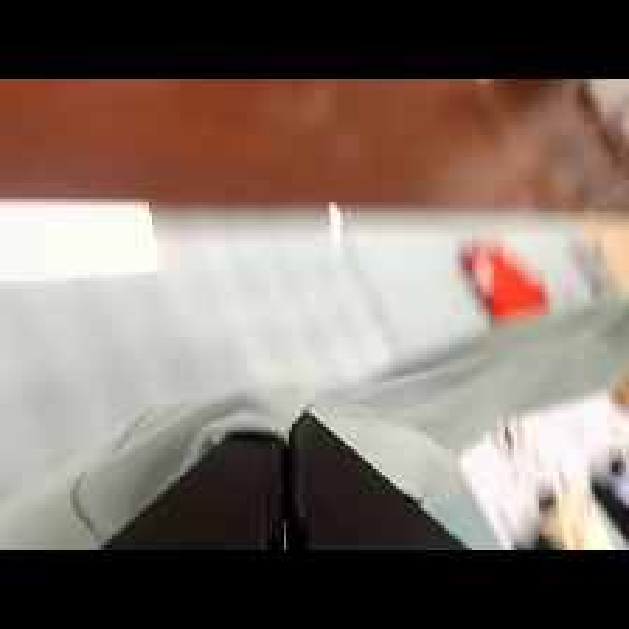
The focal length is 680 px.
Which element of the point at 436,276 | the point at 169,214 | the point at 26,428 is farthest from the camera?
the point at 436,276

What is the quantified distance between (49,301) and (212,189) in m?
0.31

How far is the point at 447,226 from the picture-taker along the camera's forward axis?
1.30m

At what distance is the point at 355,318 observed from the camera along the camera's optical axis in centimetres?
94.3

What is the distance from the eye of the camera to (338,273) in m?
0.97

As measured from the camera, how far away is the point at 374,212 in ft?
3.73

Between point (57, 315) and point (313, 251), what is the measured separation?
420 mm

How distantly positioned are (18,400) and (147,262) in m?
0.23

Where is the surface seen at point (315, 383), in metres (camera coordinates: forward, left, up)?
(0.825, -0.028, -0.071)

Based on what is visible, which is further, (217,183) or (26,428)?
(217,183)

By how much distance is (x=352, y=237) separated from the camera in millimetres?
1046

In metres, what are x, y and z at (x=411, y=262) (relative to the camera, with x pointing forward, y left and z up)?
(1.129, -0.197, 0.105)

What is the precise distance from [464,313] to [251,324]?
1.641 ft

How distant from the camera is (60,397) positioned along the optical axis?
1.992 feet

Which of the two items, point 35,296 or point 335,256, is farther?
point 335,256

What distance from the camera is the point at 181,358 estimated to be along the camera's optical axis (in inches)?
28.13

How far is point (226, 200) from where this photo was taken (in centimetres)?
88.4

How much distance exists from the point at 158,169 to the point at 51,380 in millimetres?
329

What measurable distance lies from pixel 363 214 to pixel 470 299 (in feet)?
0.87

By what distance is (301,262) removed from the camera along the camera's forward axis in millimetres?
931

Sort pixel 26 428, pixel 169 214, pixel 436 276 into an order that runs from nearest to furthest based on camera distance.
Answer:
pixel 26 428
pixel 169 214
pixel 436 276

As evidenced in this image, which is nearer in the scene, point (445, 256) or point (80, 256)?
point (80, 256)

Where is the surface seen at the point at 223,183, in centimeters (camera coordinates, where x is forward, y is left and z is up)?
(89.7, 9.3, 18.8)
